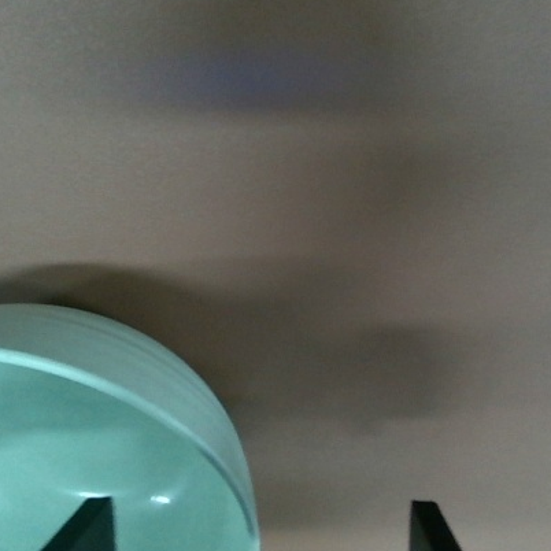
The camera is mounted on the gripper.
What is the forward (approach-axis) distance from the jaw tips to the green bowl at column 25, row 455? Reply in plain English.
The remaining forward travel before the fingers are even with the green bowl at column 25, row 455 is 3.5 centimetres.

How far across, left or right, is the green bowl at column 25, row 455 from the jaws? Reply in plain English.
The left-right offset of the green bowl at column 25, row 455 with respect to the end effector is 9.3 centimetres to the left.

